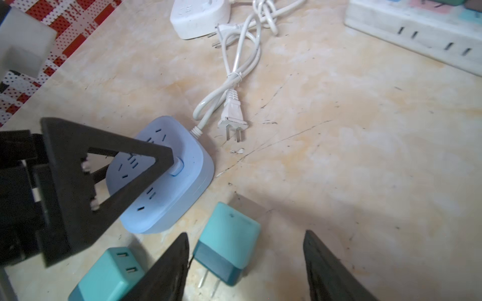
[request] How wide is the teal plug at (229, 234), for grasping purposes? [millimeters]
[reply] About 42 mm
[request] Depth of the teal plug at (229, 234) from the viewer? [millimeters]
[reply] About 132 mm
